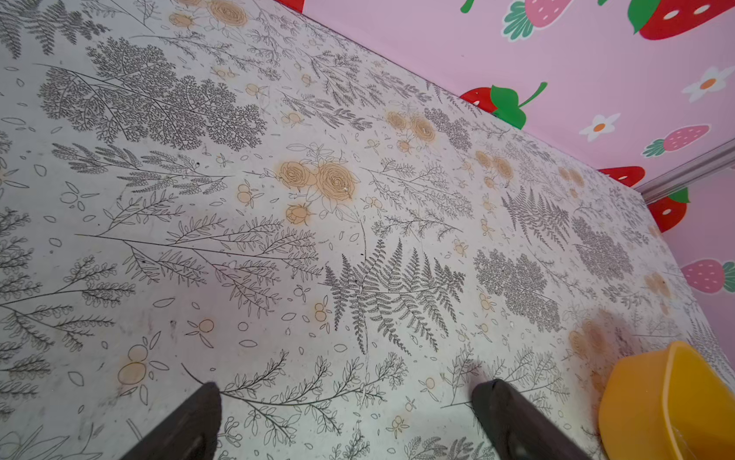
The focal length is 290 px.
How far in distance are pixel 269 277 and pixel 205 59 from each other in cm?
21.5

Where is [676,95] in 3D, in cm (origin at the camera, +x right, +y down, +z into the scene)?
(53.7, -21.8, 52.6)

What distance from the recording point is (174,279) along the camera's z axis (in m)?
0.191

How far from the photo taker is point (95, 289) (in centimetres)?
17.0

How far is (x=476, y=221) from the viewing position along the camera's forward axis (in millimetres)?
365

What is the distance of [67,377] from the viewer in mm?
150

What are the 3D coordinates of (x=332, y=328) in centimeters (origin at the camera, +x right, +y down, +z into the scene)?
(-2.8, 7.2, 22.6)

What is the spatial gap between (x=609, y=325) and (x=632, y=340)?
0.044 metres

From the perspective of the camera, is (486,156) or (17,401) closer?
(17,401)

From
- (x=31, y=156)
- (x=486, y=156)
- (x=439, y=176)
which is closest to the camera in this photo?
(x=31, y=156)

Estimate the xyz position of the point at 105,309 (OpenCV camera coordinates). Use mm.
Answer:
(-156, 44, 168)

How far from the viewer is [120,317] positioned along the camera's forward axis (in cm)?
17.0

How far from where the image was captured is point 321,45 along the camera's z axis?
372 mm

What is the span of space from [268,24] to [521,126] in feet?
1.565

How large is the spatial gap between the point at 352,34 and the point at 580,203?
46.6 cm

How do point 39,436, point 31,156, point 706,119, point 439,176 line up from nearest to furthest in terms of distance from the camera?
1. point 39,436
2. point 31,156
3. point 439,176
4. point 706,119

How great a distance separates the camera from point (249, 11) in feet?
1.113

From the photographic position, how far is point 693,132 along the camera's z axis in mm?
588

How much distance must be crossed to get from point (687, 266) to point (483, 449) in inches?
28.18

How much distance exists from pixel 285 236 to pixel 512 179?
14.30 inches

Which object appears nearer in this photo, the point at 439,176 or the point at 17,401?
the point at 17,401

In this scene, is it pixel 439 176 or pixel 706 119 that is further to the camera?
pixel 706 119

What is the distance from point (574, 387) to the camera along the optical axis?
0.320m
